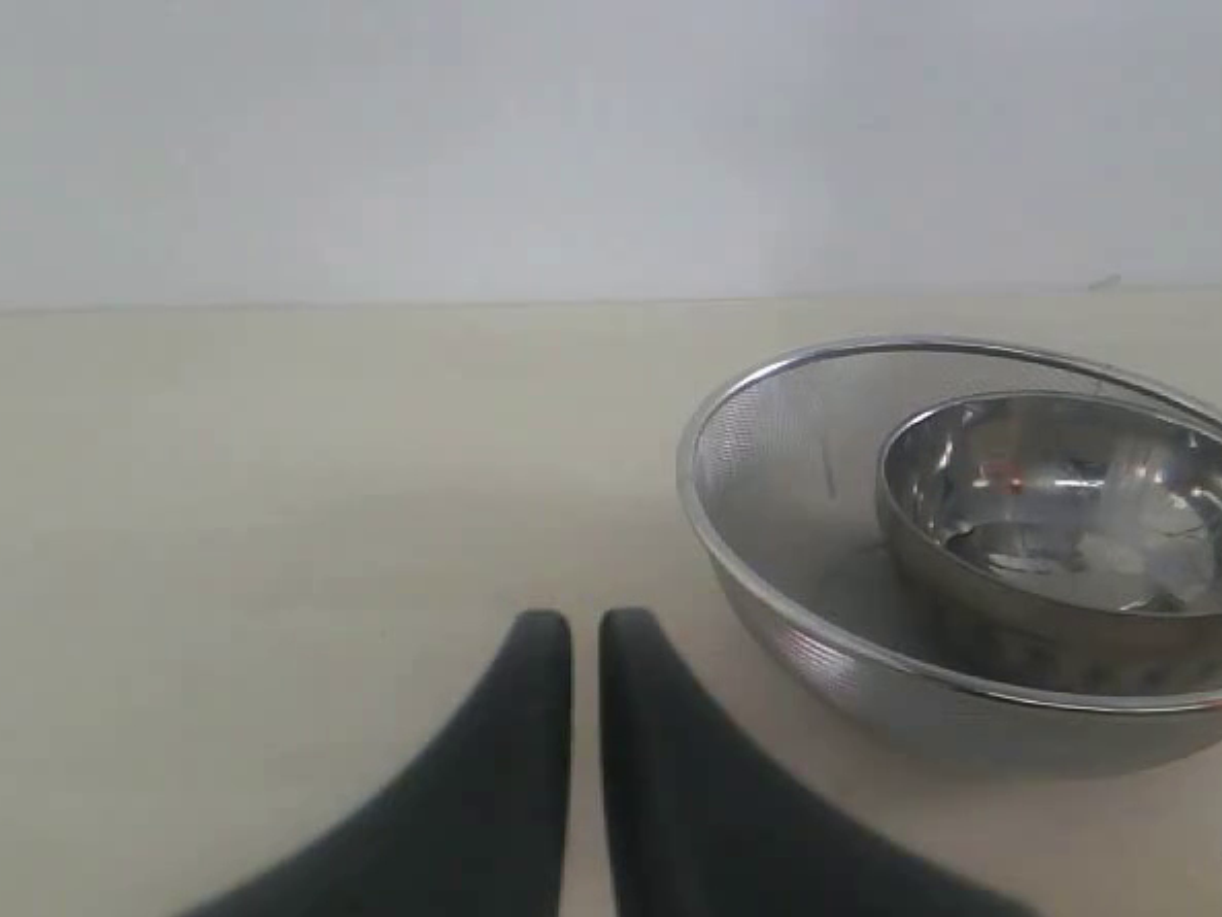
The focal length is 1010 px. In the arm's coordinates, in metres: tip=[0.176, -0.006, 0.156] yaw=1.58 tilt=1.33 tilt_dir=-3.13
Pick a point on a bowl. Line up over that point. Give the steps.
Bowl: pixel (1072, 530)
Spot straight below the gripper: below the picture
Gap right in the picture ≈ 0.179 m
Gap up in the picture ≈ 0.217 m
Picture right, in the arm's axes = (cos(yaw), sin(yaw)) = (cos(1.58), sin(1.58)) = (-0.009, 1.000)
Picture up, in the arm's axes = (-sin(yaw), cos(yaw)) = (-1.000, -0.009)
Move = gap right * picture right + gap up * picture up = 0.179 * (-0.009, 1.000) + 0.217 * (-1.000, -0.009) = (-0.219, 0.177) m
Target = tip + move = (0.176, -0.006) + (-0.219, 0.177) = (-0.043, 0.171) m
Length of the move = sqrt((-0.219)^2 + 0.177^2) = 0.282 m
Already lined up (within 0.02 m)? 0.282 >= 0.02, so no
